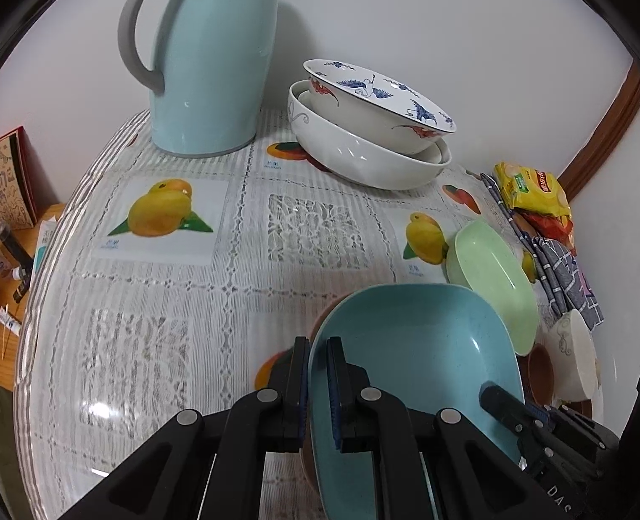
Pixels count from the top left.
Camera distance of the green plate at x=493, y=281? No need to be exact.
26cm
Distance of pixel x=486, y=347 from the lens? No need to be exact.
14cm
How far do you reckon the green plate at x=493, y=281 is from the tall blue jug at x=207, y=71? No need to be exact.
36cm
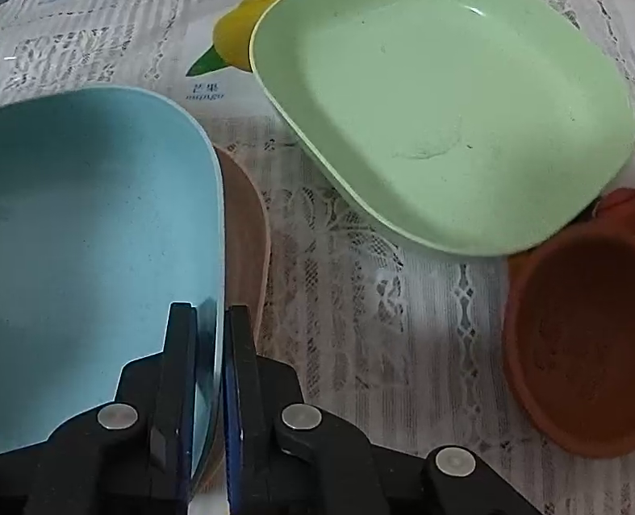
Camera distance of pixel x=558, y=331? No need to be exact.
15cm
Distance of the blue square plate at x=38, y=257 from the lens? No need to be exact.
15cm
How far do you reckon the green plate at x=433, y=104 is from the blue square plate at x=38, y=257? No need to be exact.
17cm
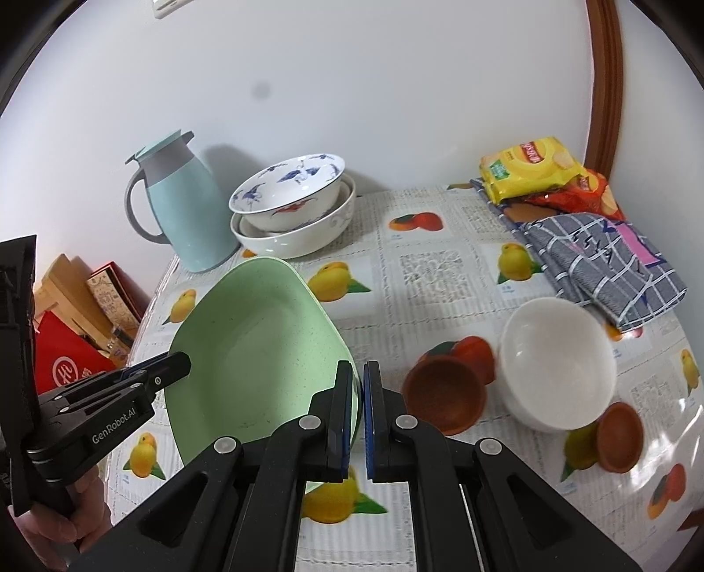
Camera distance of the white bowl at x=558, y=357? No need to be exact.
22cm
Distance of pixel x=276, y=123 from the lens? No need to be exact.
38cm
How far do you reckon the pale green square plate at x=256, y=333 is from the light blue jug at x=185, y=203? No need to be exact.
31cm
